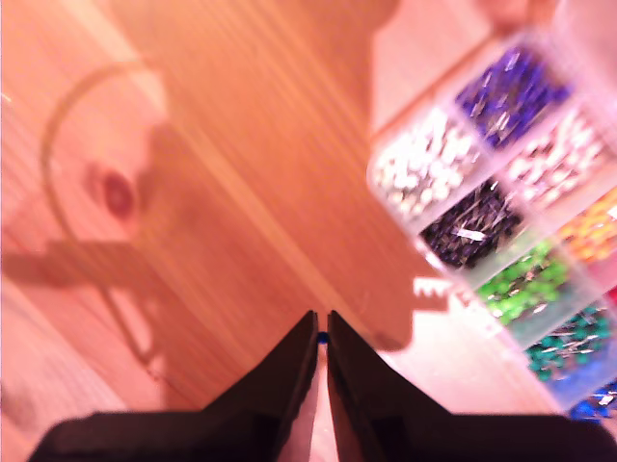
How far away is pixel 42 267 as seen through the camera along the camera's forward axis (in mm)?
163

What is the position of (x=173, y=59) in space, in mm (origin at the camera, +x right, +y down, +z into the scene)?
(-47, -58, 146)

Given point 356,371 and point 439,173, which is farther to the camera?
point 439,173

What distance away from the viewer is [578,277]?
14.0cm

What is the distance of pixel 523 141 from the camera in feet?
0.437

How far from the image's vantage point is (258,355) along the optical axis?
16.4 centimetres

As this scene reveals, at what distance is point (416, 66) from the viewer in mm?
142

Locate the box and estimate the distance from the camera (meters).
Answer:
(501, 192), 0.138 meters

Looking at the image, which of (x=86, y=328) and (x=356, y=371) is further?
(x=86, y=328)

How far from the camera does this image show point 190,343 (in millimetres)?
165

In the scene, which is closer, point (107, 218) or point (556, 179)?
point (556, 179)

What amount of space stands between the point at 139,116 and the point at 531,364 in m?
0.157

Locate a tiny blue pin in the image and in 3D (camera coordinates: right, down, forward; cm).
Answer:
(322, 338), at (0.2, 2.9, 11.9)

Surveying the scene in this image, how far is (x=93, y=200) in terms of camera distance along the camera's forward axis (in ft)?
0.515

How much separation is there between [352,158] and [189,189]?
58 millimetres

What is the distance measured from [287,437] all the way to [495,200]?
9.8cm

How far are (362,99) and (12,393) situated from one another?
0.177 m

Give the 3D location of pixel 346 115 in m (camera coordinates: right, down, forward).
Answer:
(0.011, -0.040, 0.146)

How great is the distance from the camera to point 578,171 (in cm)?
13.5
